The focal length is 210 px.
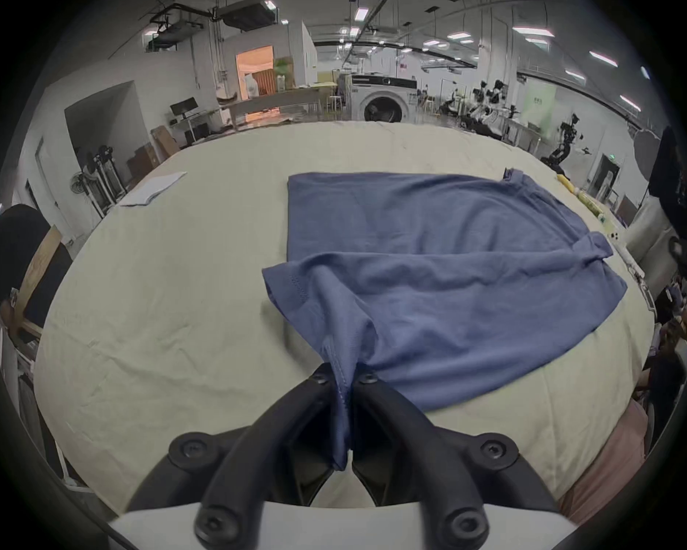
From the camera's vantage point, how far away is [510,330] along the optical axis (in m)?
0.162

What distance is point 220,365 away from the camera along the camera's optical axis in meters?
0.140

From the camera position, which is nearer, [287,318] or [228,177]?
[287,318]

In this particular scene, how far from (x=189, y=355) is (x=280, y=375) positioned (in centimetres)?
8.9

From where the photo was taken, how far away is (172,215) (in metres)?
0.279

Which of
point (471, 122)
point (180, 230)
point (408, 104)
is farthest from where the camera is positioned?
point (471, 122)

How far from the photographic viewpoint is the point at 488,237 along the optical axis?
0.230m

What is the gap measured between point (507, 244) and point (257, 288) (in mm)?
320

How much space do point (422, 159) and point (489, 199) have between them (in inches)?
7.34

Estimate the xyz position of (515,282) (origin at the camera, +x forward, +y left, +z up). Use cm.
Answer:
(19.3, -20.7, -0.9)

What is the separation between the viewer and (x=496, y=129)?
3.081m

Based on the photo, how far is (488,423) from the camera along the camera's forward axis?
113 millimetres

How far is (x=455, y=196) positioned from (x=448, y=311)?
0.701ft

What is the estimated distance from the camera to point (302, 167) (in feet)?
1.186

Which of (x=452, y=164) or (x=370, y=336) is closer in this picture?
(x=370, y=336)

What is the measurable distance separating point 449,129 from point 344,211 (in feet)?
2.977

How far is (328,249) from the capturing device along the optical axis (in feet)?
0.714

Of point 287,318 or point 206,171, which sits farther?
point 206,171

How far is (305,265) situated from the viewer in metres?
0.191

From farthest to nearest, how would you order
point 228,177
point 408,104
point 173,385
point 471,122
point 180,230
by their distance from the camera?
point 471,122 > point 408,104 > point 228,177 > point 180,230 > point 173,385

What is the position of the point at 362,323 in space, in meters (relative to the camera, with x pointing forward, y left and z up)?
(0.155, -0.014, -0.037)

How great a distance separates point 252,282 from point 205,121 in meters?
6.620

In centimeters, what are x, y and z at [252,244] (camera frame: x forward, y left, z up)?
(22.6, 10.7, 3.6)
